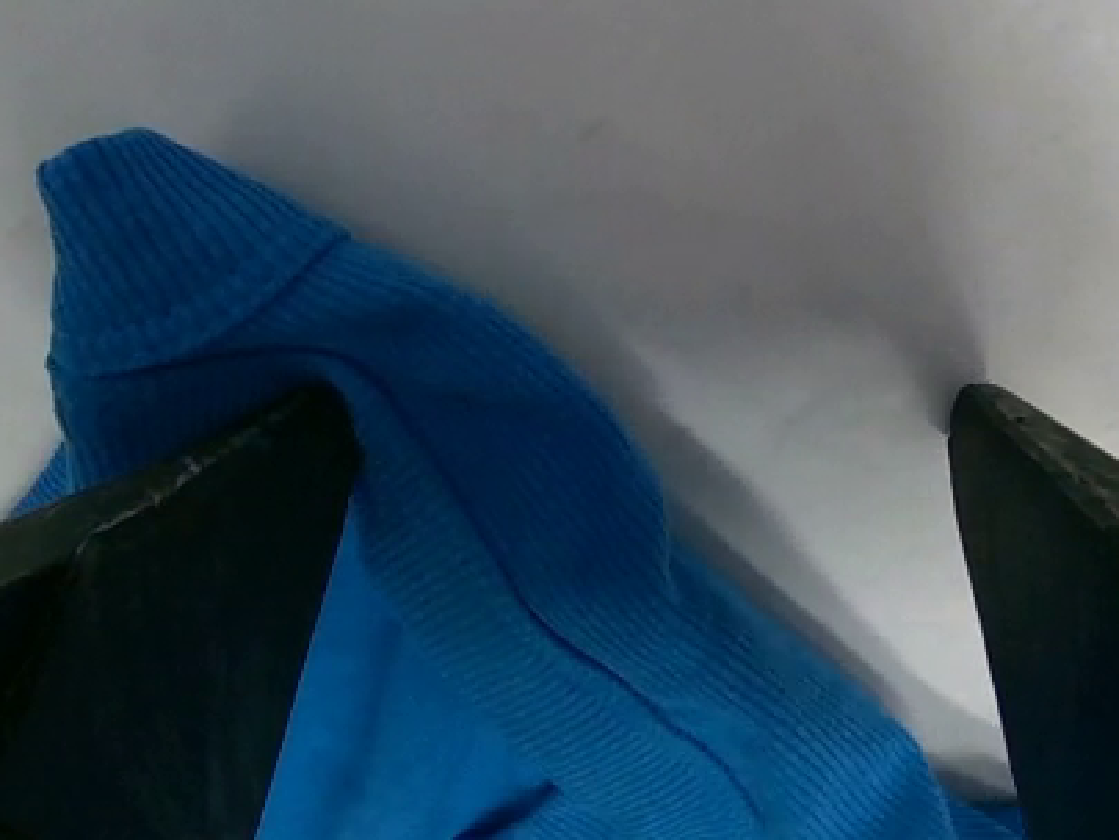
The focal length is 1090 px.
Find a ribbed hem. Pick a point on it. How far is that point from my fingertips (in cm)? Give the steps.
Where the fingertips would meet: at (647, 409), depth ≈ 14.9 cm
Ribbed hem: at (175, 247), depth ≈ 12.0 cm
Forward = object depth - fingertip depth = 12.0 - 14.9 = -2.9 cm
Right of the fingertips ≈ -5.1 cm
Down from the fingertips ≈ -2.1 cm
Distance = sqrt(forward^2 + right^2 + down^2) = sqrt((-2.9)^2 + (-5.1)^2 + (-2.1)^2) = 6.2 cm
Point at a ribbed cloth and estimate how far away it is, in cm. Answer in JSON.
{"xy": [556, 739], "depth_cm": 15.4}
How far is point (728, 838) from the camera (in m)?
0.166
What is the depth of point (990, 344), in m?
0.143
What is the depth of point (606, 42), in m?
0.123
